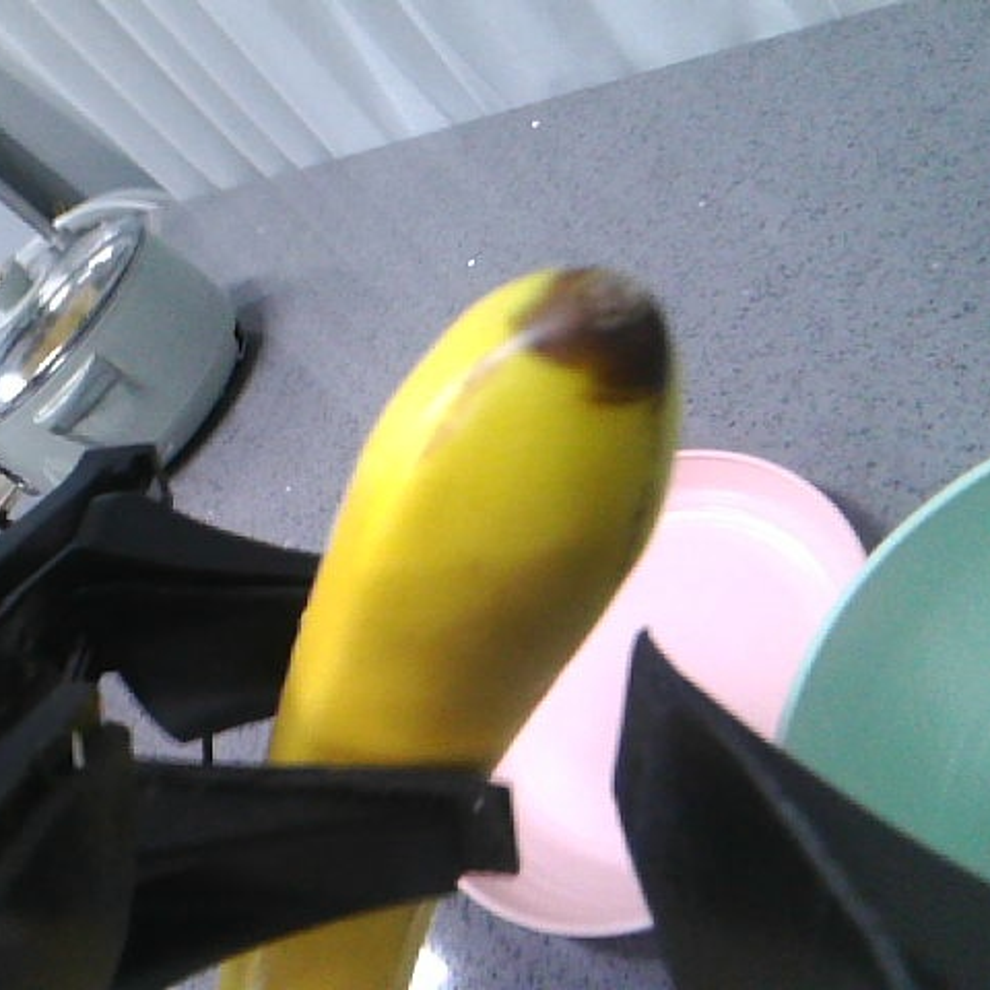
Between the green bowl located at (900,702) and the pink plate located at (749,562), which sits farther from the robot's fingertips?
pink plate
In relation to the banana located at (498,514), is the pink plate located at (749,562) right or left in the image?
right
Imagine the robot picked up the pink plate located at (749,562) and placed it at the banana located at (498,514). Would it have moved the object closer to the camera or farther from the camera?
closer
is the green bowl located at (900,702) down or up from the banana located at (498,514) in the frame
down
